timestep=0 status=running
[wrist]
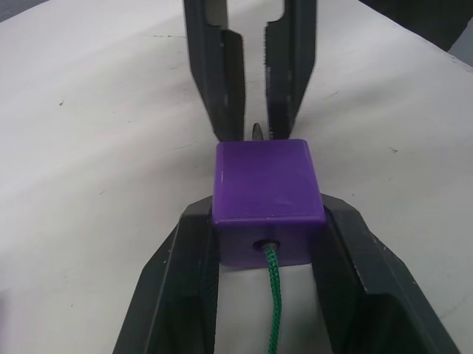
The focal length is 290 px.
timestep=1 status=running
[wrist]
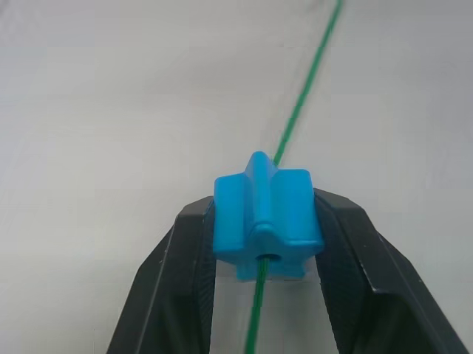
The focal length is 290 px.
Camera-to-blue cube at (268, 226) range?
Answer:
Around 73 mm
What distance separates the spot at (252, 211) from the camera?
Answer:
Around 77 mm
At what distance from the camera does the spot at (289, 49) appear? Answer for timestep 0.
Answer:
Around 88 mm
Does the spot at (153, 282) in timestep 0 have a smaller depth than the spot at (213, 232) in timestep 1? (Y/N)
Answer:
Y
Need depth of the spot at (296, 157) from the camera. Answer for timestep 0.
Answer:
Around 85 mm
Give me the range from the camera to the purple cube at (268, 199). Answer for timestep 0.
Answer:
Around 76 mm
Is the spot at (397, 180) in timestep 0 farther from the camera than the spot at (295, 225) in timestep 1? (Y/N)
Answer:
Y
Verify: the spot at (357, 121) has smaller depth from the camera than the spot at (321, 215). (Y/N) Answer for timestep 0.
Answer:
N
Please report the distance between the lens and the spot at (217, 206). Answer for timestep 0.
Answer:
Around 76 mm
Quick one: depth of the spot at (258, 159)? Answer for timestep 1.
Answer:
Around 89 mm
